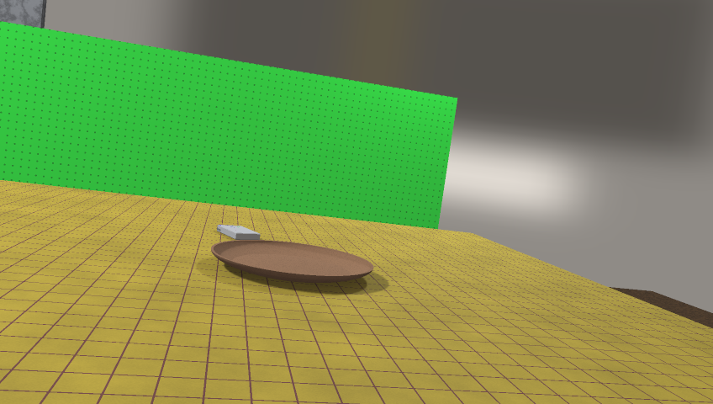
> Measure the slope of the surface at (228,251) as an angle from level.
Approx. 25 deg
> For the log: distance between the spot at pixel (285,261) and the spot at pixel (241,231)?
Approx. 13 cm
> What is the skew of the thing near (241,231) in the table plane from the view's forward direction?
Approx. 38 deg
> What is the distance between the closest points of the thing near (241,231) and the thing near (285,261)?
Approx. 7 cm
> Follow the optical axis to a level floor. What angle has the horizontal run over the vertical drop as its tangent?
Approx. 85 deg
